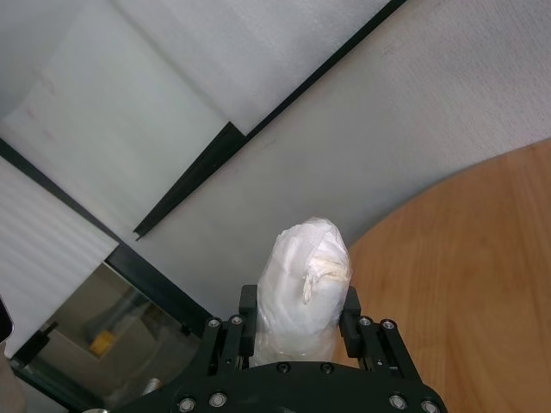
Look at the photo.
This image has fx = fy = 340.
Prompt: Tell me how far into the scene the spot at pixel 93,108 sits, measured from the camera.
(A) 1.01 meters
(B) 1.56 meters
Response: A

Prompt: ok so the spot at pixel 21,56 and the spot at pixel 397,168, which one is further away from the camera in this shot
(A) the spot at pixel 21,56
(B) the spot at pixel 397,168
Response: A

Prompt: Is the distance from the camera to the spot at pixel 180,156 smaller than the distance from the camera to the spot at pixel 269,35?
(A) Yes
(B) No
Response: B

